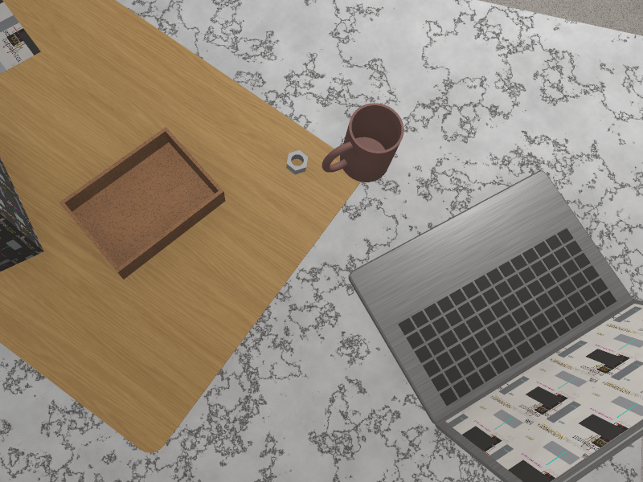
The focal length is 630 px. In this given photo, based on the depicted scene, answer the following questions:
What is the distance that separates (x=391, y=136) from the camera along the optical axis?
2.637ft

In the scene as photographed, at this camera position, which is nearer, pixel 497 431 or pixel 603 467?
pixel 497 431

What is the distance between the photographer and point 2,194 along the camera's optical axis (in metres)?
0.688

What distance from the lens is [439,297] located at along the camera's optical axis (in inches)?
30.84

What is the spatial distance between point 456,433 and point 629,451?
233 millimetres

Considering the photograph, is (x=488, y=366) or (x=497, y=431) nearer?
(x=497, y=431)

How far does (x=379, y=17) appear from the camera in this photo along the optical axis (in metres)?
0.912

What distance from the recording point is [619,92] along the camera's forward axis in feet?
2.993

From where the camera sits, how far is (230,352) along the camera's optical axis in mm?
749

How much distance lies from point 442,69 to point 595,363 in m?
0.445

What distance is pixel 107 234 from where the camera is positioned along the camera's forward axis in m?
0.774

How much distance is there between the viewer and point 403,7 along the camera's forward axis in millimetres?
920

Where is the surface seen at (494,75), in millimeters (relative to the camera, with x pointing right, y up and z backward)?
(247, 237, -901)

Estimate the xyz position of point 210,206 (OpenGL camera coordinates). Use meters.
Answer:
(-0.137, 0.043, -0.778)

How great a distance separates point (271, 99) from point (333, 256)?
9.24 inches

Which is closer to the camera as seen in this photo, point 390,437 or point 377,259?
point 390,437

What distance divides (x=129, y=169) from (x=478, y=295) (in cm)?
46.7
